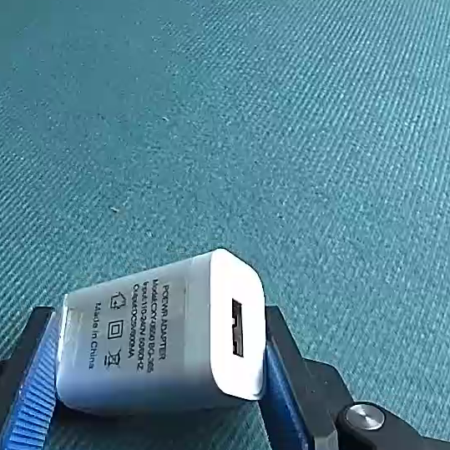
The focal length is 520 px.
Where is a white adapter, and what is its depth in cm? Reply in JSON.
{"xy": [169, 338], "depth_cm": 9.4}
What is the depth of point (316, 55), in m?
0.200
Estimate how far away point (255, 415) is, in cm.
11.7
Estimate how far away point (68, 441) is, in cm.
11.7
